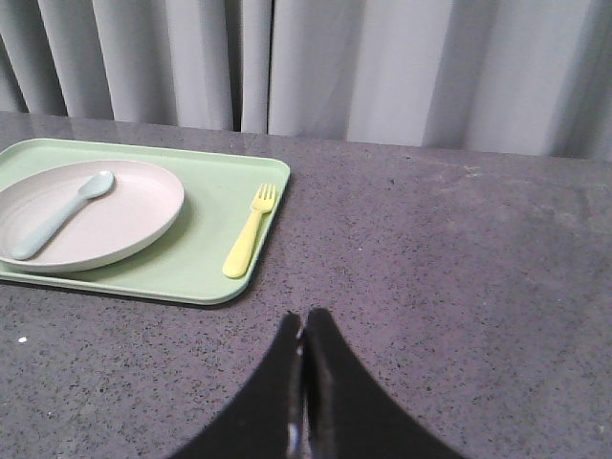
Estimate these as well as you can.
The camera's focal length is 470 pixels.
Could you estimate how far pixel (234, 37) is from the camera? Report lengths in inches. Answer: Close to 26.3 in.
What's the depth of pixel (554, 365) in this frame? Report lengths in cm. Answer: Depth: 36.0 cm.
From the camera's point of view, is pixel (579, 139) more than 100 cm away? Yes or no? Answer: No.
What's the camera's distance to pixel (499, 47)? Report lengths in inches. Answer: That's 24.2 in.
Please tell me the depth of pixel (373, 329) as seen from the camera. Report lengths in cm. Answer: Its depth is about 38.7 cm.
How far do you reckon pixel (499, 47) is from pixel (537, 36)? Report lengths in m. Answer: About 0.045 m apart.
